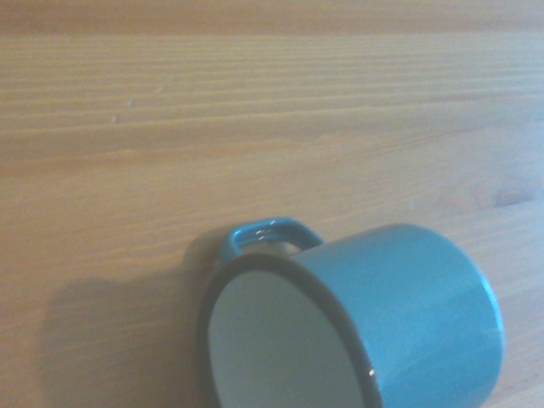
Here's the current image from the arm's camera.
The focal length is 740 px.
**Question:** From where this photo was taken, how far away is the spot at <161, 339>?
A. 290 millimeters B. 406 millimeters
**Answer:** A

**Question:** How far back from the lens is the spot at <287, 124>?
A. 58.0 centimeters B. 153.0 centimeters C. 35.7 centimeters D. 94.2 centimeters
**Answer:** C

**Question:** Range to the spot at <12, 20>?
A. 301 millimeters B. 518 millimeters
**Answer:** A

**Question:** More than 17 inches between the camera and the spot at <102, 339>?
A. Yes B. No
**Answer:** B

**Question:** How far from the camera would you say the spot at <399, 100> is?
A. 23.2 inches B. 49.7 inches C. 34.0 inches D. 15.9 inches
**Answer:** D

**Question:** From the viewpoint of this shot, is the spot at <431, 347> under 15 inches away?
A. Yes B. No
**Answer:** A

